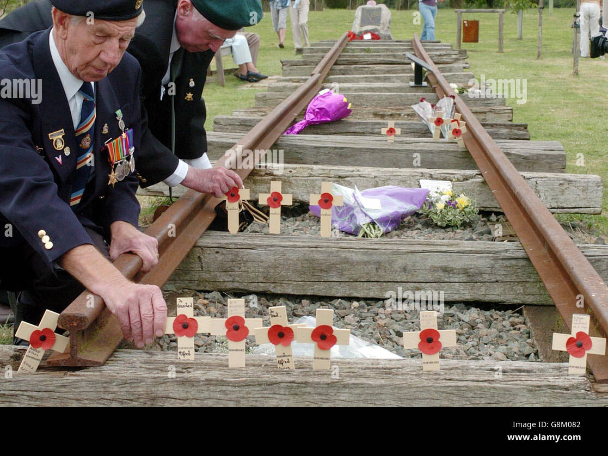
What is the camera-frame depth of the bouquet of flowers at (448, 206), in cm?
371.5
